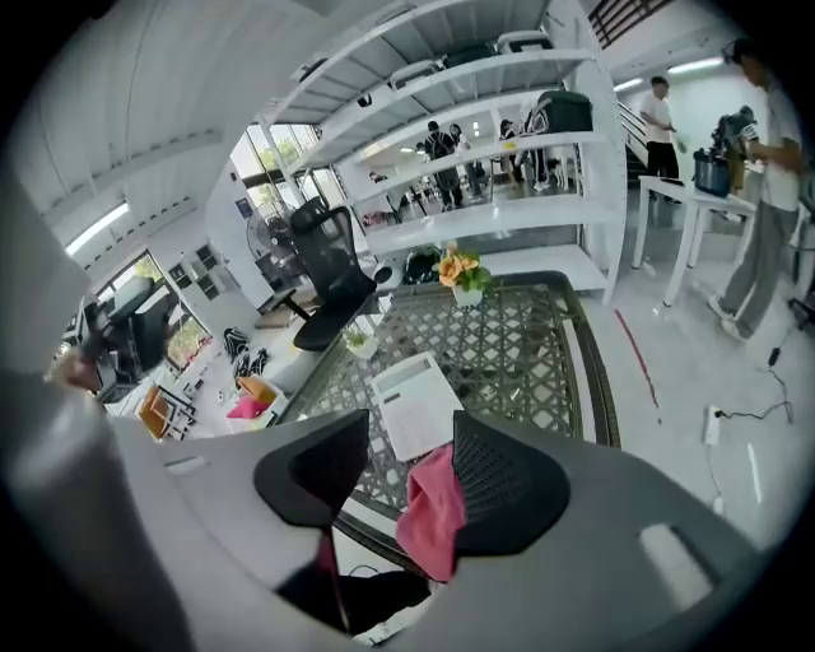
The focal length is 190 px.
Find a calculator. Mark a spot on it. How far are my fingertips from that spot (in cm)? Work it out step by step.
Where the fingertips would meet: at (397, 409), depth ≈ 10.7 cm
Calculator: at (415, 403), depth ≈ 29.0 cm
Forward = object depth - fingertip depth = 29.0 - 10.7 = 18.3 cm
Right of the fingertips ≈ 1.8 cm
Down from the fingertips ≈ 7.9 cm
Distance = √(forward² + right² + down²) = √(18.3² + 1.8² + 7.9²) = 20.0 cm
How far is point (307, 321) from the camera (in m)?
1.26
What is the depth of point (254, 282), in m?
3.27
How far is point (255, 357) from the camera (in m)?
1.58
